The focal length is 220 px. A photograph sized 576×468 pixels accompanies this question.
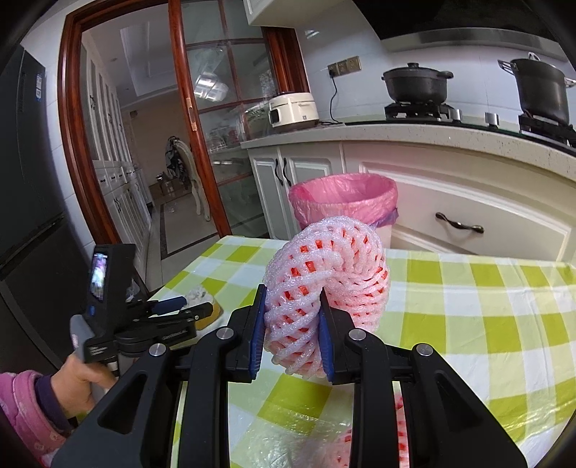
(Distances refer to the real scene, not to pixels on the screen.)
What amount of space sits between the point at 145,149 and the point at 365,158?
17.806 ft

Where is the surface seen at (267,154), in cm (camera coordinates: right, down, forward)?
(-10.7, -40.5, 102.3)

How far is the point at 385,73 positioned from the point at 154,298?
90.4 centimetres

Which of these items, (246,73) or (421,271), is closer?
(421,271)

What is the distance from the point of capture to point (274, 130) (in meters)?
1.21

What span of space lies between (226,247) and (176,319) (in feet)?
0.99

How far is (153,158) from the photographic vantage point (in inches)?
171.77

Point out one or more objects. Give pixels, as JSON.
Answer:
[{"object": "pink foam fruit net", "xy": [325, 278]}, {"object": "pink-lined bin", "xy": [343, 202]}]

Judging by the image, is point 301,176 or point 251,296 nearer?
point 251,296

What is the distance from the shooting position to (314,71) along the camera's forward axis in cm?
118.7

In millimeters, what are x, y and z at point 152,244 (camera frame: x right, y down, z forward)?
(-1643, 72, 2304)

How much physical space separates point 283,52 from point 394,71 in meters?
1.14

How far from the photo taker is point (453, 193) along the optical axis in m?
0.38

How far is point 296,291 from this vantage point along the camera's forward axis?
0.11 meters

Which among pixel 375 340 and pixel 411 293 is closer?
pixel 375 340

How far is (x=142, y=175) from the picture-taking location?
416.1 centimetres

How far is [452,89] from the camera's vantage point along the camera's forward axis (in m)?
0.59

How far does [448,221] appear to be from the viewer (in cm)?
40.4
